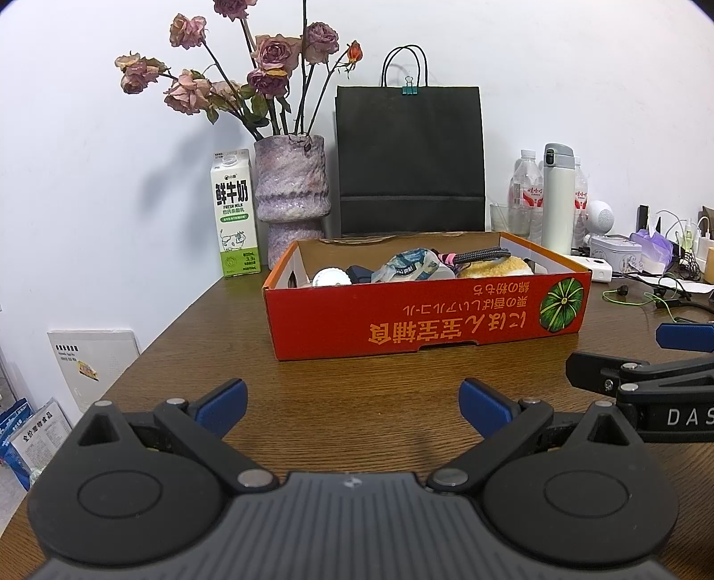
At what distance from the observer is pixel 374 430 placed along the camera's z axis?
20.9 centimetres

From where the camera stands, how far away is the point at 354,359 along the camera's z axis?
0.296m

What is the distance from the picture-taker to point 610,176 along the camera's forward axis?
1.997ft

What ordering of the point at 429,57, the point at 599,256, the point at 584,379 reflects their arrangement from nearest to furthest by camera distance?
1. the point at 584,379
2. the point at 599,256
3. the point at 429,57

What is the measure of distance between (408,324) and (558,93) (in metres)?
0.699

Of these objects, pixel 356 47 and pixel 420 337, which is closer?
pixel 420 337

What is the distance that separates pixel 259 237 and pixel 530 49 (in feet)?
2.428

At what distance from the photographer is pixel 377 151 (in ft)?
1.700

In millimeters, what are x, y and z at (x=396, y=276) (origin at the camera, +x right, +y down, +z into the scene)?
(40, -21, 307)

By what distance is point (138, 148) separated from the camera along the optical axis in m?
0.594

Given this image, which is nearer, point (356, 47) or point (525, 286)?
point (525, 286)

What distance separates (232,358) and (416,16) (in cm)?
72.4

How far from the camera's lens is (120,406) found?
0.230 metres

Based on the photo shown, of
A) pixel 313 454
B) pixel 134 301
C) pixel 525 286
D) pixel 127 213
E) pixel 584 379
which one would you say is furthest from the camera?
pixel 134 301

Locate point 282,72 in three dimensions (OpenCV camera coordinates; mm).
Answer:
(-101, -322, 387)

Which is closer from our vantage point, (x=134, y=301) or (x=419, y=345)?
(x=419, y=345)

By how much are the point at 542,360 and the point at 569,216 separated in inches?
15.21

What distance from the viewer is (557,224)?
1.689 ft

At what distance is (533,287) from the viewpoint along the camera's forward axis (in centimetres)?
28.0

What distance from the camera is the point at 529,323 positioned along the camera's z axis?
11.64 inches

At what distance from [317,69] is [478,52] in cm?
34.4

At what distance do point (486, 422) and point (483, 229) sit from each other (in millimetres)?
501

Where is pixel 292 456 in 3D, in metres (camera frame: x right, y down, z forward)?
(-0.038, 0.098, 0.189)
